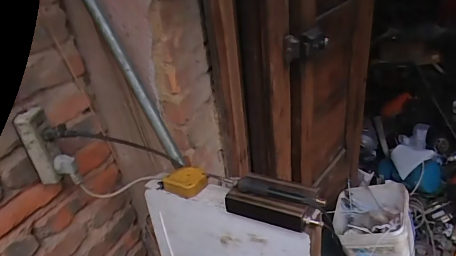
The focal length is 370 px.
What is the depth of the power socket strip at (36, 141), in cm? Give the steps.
Endpoints: (26, 111), (59, 181)
True size ≈ 13.5 cm
Apparent size = √((59 - 26)² + (181 - 111)²) = 77 px
Depth = focal length · true size / apparent size = 370 · 13.5 / 77 = 64.9 cm
